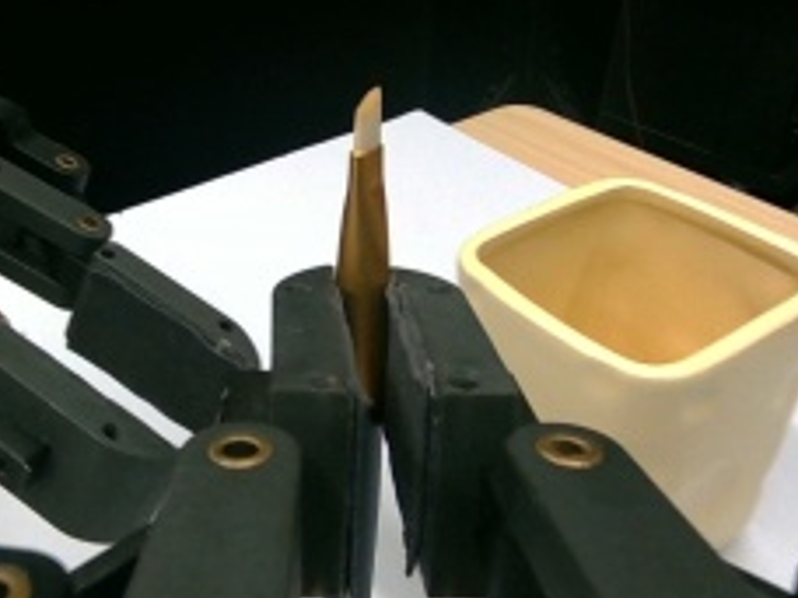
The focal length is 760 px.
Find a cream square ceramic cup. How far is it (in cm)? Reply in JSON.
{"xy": [649, 305], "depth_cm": 26.8}
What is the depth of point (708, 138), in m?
1.460
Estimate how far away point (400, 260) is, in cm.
42.9
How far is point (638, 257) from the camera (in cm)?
26.3
